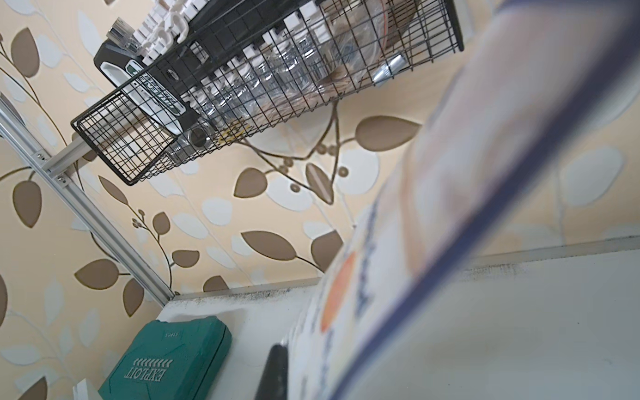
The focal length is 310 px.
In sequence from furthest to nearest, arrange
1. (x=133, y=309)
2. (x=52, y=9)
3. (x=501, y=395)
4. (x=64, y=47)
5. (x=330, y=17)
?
1. (x=133, y=309)
2. (x=64, y=47)
3. (x=52, y=9)
4. (x=501, y=395)
5. (x=330, y=17)

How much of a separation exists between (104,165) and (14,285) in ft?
0.938

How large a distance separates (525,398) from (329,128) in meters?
0.343

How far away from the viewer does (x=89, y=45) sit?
442 mm

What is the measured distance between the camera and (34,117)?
22.66 inches

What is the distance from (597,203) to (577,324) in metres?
0.140

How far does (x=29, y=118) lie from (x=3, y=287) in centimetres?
32.5

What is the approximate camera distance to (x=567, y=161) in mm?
389

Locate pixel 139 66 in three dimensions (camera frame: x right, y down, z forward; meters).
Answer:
(-0.187, -0.129, 0.295)

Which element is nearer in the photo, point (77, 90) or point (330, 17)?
point (330, 17)

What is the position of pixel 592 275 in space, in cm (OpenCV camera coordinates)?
(30.1, 7.8, 38.9)

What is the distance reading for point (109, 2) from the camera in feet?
1.292

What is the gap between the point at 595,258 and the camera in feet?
1.316

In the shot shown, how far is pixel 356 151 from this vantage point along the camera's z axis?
446 millimetres

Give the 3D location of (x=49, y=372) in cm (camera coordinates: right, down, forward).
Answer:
(-56.7, 33.7, 60.3)

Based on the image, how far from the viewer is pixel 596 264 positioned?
39.6cm

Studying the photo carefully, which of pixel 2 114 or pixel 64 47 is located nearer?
pixel 64 47

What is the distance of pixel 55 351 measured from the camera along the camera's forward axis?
0.616 meters

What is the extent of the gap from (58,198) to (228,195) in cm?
44.7

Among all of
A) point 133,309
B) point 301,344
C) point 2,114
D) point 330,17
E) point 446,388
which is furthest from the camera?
point 133,309

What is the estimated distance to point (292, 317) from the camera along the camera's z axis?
1.832 ft

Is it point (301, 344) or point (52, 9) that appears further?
point (52, 9)

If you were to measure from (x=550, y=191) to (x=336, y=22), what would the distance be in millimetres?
354
